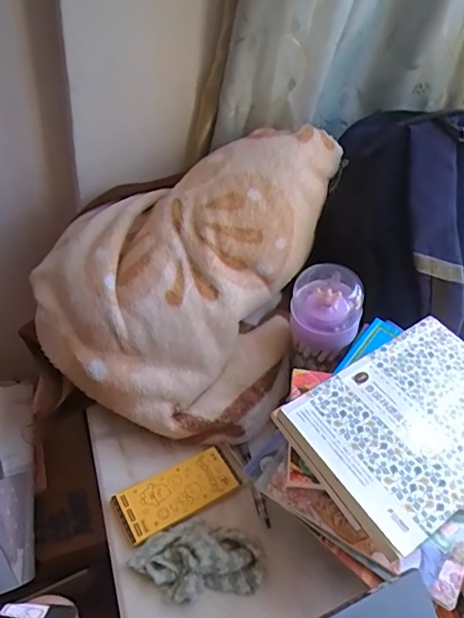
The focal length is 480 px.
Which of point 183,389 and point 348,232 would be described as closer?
point 183,389

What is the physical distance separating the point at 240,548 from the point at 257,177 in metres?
0.42

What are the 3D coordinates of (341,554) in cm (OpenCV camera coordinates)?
(10.1, 22.6, 44.7)

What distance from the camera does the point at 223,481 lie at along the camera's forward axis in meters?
0.58

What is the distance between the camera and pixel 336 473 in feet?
1.39

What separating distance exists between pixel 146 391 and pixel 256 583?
236 millimetres

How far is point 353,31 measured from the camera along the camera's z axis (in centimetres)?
59.1

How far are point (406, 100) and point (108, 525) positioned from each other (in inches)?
26.82

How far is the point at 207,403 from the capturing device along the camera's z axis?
0.60 meters

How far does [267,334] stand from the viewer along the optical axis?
2.102 ft

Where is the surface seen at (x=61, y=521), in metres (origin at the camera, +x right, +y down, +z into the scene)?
(-0.259, 0.322, 0.735)

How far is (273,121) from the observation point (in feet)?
2.14

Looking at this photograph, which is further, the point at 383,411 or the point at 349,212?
the point at 349,212

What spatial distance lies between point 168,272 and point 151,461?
0.24m

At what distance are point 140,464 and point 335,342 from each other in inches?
11.13

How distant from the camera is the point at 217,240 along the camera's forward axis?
58.4 centimetres

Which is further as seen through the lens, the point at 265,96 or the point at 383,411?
the point at 265,96

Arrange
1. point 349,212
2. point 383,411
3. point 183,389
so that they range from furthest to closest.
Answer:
point 349,212
point 183,389
point 383,411

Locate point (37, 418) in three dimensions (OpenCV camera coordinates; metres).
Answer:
(-0.249, 0.140, 0.620)

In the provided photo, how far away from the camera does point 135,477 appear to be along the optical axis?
59.3cm

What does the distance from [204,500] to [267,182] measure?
38.2cm

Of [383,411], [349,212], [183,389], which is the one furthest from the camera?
[349,212]

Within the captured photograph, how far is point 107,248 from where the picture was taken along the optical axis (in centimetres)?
59.1
